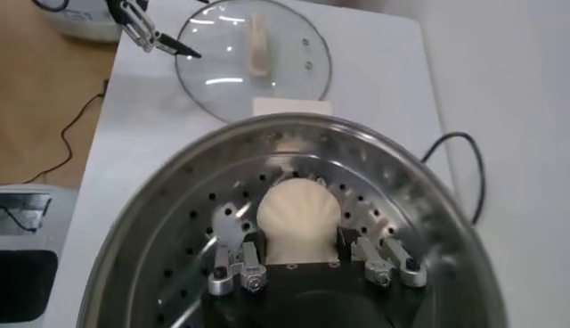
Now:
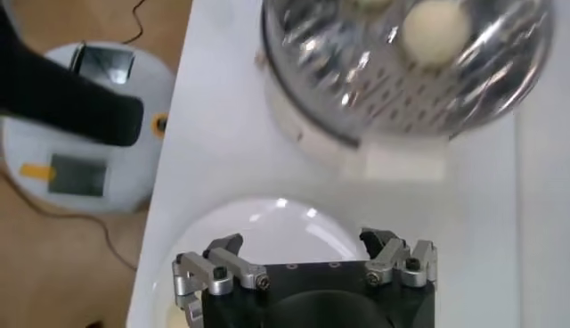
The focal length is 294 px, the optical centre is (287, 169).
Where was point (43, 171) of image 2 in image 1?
out of view
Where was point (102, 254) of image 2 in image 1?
out of view
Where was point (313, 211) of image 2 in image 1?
out of view
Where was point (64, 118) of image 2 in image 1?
out of view
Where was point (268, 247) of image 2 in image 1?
out of view
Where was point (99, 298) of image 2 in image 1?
out of view
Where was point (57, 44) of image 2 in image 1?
out of view
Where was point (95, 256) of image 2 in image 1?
out of view
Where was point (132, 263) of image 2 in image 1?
out of view
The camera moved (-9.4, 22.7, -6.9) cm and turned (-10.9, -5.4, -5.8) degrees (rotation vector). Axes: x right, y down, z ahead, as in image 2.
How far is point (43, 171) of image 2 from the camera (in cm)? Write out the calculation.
Match in image 1: out of view, so can't triangulate
Estimated depth ≈ 87.1 cm
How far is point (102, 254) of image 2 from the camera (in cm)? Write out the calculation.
Match in image 1: out of view, so can't triangulate
Estimated depth ≈ 106.5 cm
